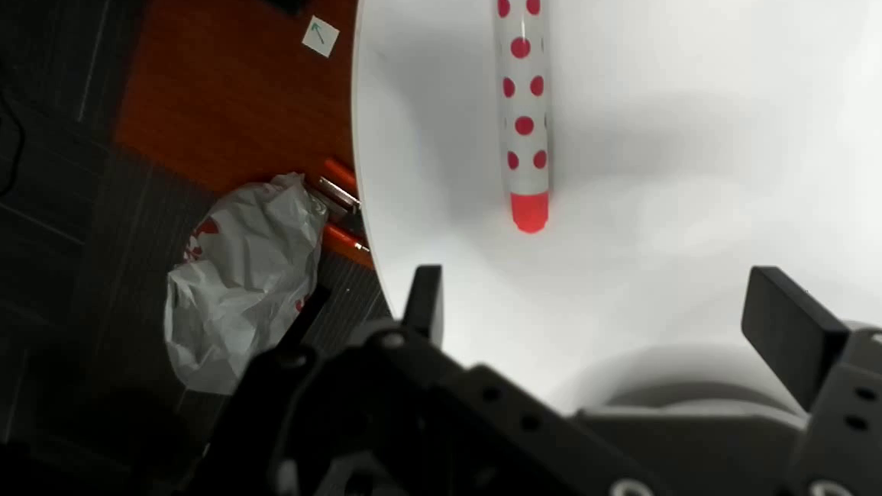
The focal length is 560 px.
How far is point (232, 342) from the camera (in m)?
0.936
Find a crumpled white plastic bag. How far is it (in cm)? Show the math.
Pixel: (250, 283)
Edges: (175, 373), (306, 189)
Span in pixels = sqrt((306 - 175)^2 + (373 - 189)^2) = 226 px
True span: about 36.9 cm
Distance = focal length * true span / span in pixels = 560 * 36.9 / 226 = 91.4 cm
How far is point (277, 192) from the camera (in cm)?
101.0
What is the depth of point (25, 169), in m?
1.102
